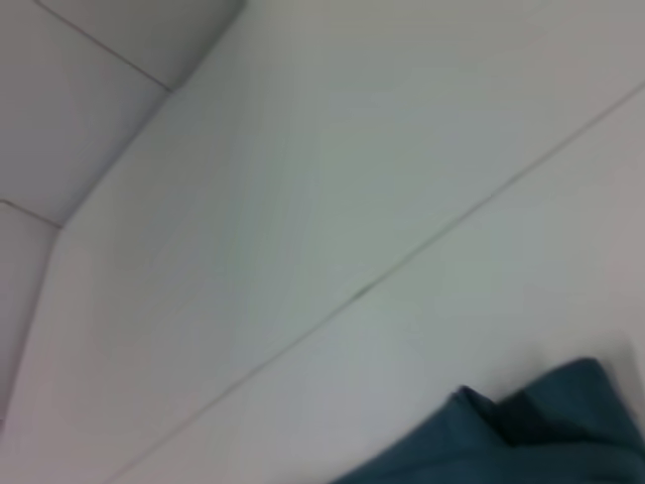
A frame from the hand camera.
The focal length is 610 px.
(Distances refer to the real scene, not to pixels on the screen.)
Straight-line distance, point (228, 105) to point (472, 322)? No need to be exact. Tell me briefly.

Approximately 50 centimetres.

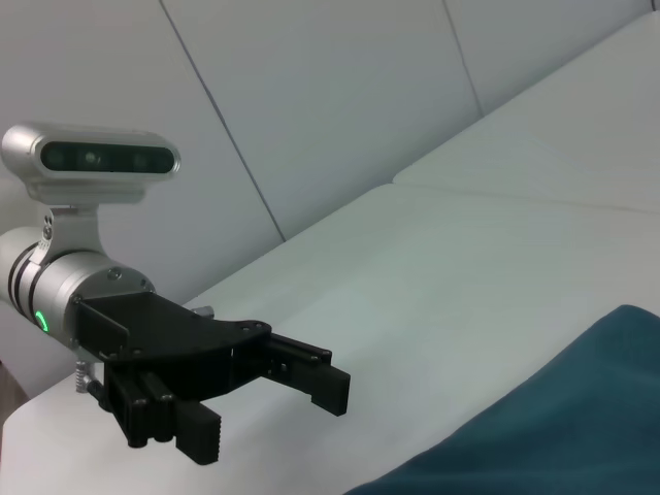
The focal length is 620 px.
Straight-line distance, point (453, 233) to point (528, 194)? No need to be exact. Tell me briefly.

Approximately 9 centimetres.

